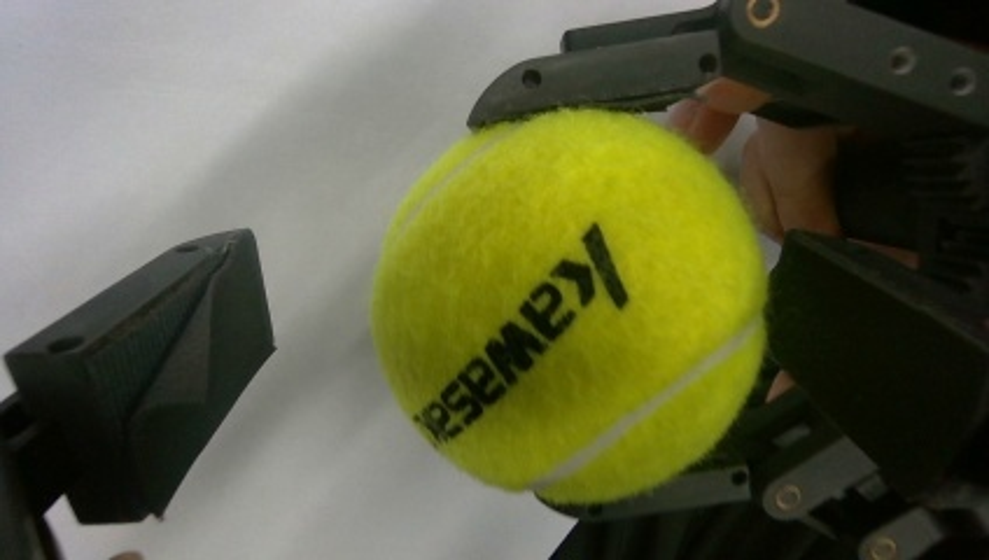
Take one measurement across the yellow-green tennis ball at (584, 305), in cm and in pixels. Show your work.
Real span ≈ 5.7 cm
Opposite edges: (381, 356), (761, 261)
Span in the image = √((761 - 381)² + (356 - 261)²) = 392 px
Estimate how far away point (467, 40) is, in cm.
15.0
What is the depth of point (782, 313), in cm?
7.8
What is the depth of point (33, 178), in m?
0.12
